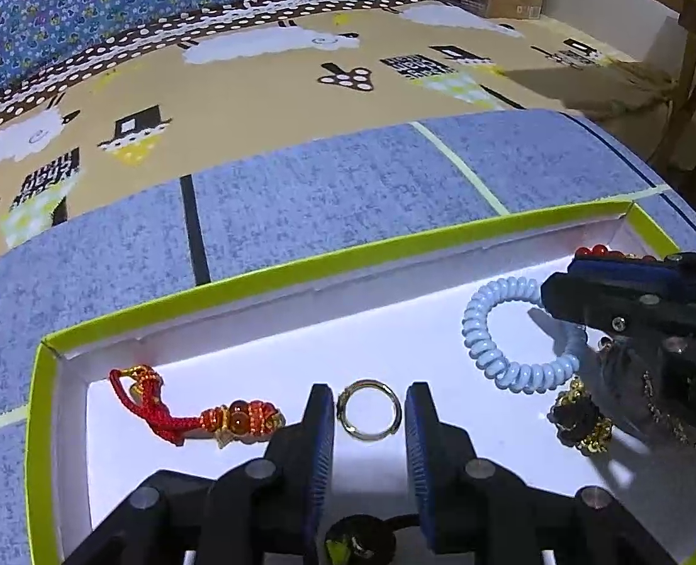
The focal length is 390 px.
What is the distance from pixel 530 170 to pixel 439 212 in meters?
0.08

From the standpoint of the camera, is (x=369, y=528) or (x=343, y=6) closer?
(x=369, y=528)

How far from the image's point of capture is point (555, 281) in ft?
0.43

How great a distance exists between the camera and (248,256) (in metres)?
0.18

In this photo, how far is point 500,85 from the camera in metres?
0.49

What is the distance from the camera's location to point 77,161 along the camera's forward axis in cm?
37.9

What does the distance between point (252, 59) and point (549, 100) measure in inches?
19.08

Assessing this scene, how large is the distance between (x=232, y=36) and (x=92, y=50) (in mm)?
455

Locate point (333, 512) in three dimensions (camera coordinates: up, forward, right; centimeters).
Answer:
(-7.2, 10.6, -0.5)

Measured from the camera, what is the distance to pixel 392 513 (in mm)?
105

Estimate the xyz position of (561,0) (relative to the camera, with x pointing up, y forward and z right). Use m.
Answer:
(0.934, 0.870, 0.676)

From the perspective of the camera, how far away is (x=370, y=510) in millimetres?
106

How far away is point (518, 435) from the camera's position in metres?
0.12

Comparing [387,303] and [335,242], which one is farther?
[335,242]

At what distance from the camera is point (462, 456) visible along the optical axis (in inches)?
3.23

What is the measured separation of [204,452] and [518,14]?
1.29 metres

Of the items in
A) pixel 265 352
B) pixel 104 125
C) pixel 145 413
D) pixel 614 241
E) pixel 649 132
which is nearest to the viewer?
pixel 145 413

